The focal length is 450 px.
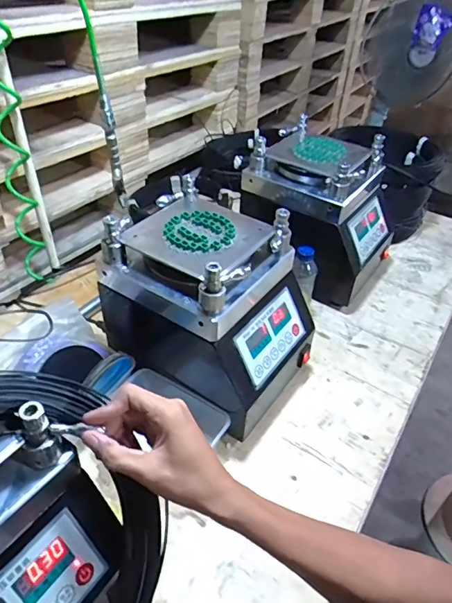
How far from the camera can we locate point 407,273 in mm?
1093

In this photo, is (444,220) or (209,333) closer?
(209,333)

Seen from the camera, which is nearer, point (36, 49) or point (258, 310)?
point (258, 310)

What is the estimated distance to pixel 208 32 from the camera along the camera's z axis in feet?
4.127

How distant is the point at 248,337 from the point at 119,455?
0.305 meters

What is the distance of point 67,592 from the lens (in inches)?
16.93

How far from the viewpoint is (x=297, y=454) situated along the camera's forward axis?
708 millimetres

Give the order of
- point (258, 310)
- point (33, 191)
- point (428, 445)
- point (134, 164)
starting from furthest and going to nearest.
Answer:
1. point (428, 445)
2. point (134, 164)
3. point (33, 191)
4. point (258, 310)

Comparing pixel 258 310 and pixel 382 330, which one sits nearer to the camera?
pixel 258 310

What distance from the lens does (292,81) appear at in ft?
5.969

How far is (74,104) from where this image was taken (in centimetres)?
104.9

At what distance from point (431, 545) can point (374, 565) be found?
1206 millimetres

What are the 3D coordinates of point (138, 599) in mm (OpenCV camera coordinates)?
(-83, 283, 431)

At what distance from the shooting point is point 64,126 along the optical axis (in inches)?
42.37

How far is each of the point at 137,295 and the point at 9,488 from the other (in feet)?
1.029

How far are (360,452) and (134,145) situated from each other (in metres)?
0.941

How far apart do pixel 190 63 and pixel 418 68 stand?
0.944 meters

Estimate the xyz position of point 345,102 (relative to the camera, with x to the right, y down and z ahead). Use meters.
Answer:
(0.630, -1.046, 2.389)

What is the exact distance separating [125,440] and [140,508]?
8.0 centimetres

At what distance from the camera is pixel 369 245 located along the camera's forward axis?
0.953 meters

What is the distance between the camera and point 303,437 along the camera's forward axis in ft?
2.387

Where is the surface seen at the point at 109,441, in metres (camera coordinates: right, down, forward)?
(-0.099, 0.118, 0.384)

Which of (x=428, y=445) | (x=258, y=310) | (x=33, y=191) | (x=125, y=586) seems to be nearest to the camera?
(x=125, y=586)
